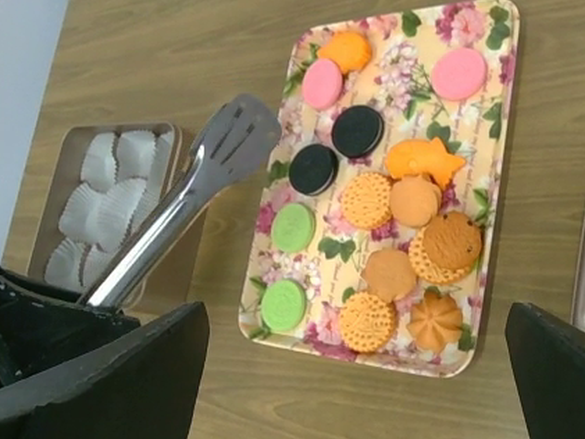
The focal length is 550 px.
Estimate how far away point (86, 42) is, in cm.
71.8
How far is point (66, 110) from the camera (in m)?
0.708
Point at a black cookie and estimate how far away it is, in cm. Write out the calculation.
Pixel: (356, 132)
Edge pixels: (338, 150), (377, 111)
Size in pixels = sqrt((377 - 338)**2 + (150 - 111)**2) = 55 px
Physical size ~ 4.6 cm
Distance from the camera = focal length * physical size / size in pixels = 550 * 4.6 / 55 = 46.0 cm
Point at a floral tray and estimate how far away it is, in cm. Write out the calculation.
Pixel: (409, 40)
Edge pixels: (351, 360), (415, 10)
Size in pixels = sqrt((415 - 351)**2 + (360 - 10)**2) = 356 px
Physical size ~ 29.8 cm
Distance from the camera = focal length * physical size / size in pixels = 550 * 29.8 / 356 = 46.0 cm
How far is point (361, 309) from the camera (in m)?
0.421
